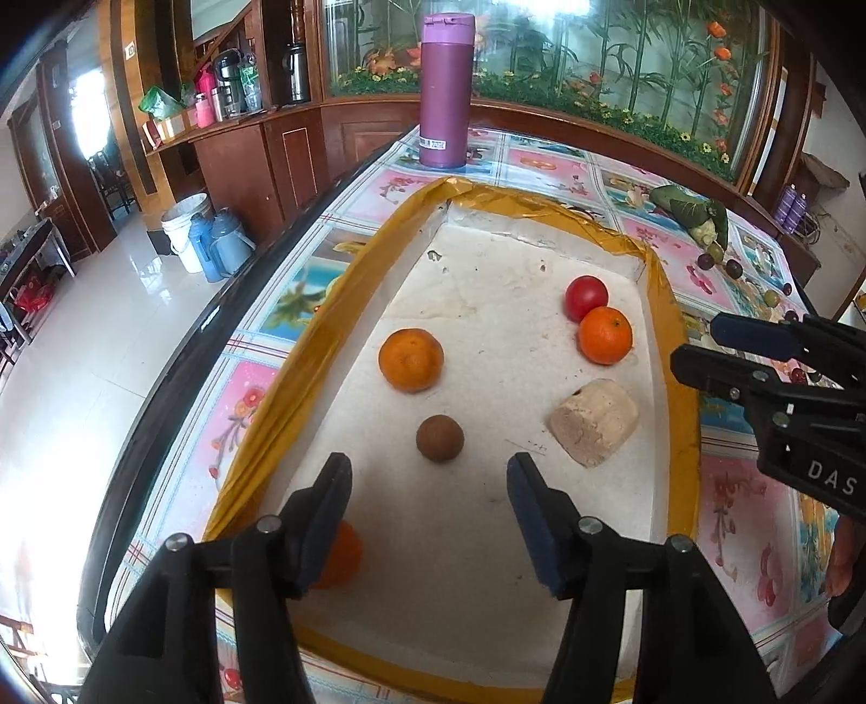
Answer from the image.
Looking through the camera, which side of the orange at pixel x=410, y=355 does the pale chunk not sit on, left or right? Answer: left
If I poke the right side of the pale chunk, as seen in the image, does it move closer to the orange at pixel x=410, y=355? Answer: yes
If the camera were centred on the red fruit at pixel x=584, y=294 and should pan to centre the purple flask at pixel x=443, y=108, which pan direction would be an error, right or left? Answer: right
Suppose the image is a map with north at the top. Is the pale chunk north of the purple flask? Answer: no
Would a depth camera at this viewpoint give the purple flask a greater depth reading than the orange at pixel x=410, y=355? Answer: yes
